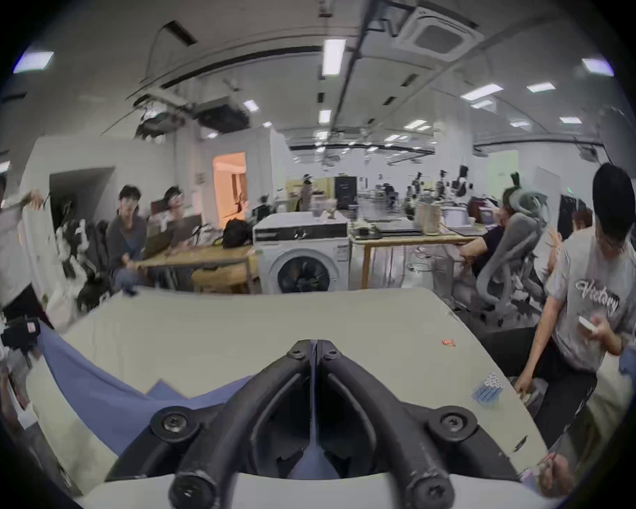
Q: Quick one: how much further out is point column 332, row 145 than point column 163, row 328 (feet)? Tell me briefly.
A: by 21.4 feet
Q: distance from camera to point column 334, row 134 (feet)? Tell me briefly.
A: The depth is 23.1 feet.
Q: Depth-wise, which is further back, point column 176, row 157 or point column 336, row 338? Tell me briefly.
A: Looks like point column 176, row 157.
